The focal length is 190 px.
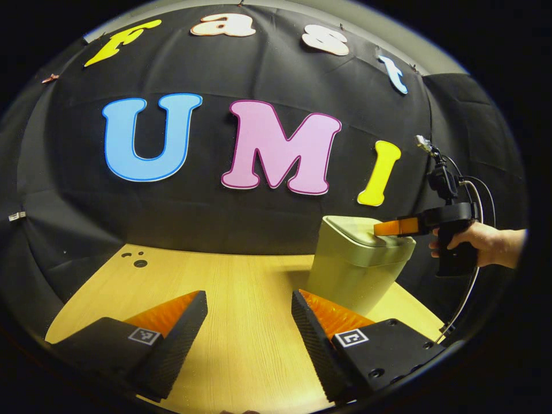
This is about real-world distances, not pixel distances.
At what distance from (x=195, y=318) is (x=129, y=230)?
0.625 meters

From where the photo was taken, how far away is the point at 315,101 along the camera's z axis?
1.616 feet

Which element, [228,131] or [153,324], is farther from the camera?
[228,131]

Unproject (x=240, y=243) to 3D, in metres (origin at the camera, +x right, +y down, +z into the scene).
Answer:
(-0.126, 0.148, 0.632)

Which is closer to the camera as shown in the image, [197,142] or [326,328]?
[326,328]

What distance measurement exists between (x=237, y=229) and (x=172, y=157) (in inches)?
13.14

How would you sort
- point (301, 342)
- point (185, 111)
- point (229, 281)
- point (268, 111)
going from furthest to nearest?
point (229, 281) > point (268, 111) > point (185, 111) > point (301, 342)

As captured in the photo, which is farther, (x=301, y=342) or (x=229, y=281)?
(x=229, y=281)

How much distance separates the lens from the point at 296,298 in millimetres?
132

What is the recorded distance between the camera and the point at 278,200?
0.590 m

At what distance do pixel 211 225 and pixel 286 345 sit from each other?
1.531 feet

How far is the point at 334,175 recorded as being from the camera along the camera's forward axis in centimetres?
59.7

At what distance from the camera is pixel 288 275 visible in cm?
60.6

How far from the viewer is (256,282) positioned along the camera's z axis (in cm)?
54.0

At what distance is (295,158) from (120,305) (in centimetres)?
70.1

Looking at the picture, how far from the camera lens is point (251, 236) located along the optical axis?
2.056ft

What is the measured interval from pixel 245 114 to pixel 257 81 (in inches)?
5.47

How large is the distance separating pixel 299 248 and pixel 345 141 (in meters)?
0.483

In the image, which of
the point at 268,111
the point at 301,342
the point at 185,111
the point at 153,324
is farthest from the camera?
the point at 268,111

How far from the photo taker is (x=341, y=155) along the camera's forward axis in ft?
1.902

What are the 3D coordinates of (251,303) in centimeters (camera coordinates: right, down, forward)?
(-5.8, 30.2, 44.1)

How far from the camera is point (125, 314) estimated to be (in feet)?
0.847

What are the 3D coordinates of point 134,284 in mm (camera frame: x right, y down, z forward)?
(-410, 266, 376)
